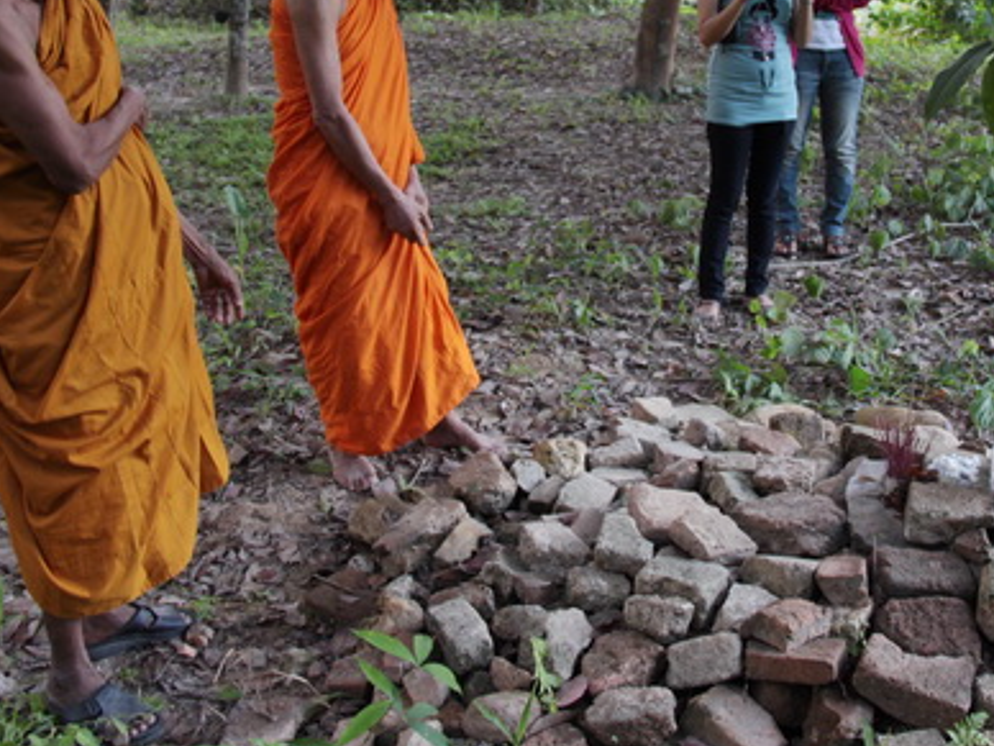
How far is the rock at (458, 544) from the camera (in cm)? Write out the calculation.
Edge pixels: (480, 520), (442, 566)
Actual size ≈ 15.1 cm
Size in the image = √((480 - 442)² + (566 - 520)²) = 60 px
Focal length ≈ 1140 px
Distance from the camera = focal length · actual size / size in the image = 1140 · 15.1 / 60 = 286.9 cm
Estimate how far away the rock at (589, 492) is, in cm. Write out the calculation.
Edge pixels: (558, 493), (617, 490)
Actual size ≈ 16.2 cm
Size in the image = √((617 - 558)² + (493 - 490)²) = 59 px
Distance from the camera = focal length · actual size / size in the image = 1140 · 16.2 / 59 = 313.0 cm
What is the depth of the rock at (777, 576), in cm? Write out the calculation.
Edge pixels: (736, 571), (814, 581)
Actual size ≈ 18.2 cm
Size in the image = √((814 - 736)² + (581 - 571)²) = 79 px
Distance from the camera = focal length · actual size / size in the image = 1140 · 18.2 / 79 = 262.6 cm
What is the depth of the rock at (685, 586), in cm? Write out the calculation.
Edge pixels: (648, 561), (719, 603)
Actual size ≈ 19.0 cm
Size in the image = √((719 - 648)² + (603 - 561)²) = 82 px
Distance from the camera = focal length · actual size / size in the image = 1140 · 19.0 / 82 = 264.1 cm
